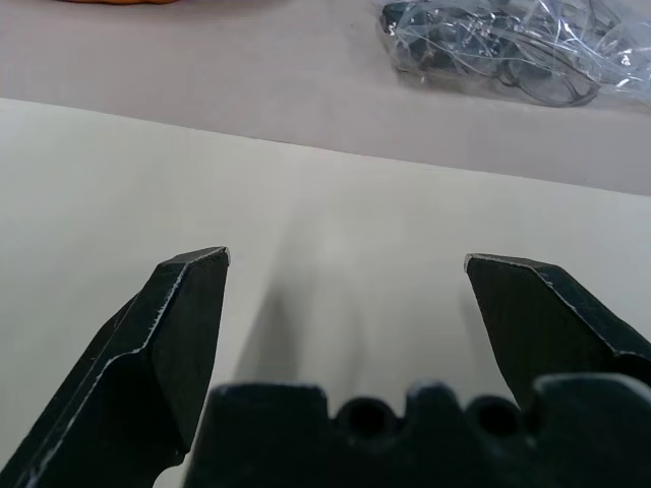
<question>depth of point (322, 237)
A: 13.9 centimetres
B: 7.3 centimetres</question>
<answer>A</answer>
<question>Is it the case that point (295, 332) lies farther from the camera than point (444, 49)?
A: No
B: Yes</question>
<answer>A</answer>
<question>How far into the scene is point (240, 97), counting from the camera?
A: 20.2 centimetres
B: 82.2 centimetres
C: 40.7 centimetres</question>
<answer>A</answer>
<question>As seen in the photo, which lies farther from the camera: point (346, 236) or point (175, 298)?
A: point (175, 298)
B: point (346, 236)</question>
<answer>B</answer>
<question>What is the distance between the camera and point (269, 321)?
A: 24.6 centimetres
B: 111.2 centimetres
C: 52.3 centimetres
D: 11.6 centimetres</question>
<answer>D</answer>
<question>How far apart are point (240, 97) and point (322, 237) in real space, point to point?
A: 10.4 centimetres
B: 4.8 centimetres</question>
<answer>A</answer>
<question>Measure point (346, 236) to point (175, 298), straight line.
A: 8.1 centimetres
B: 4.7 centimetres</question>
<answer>A</answer>
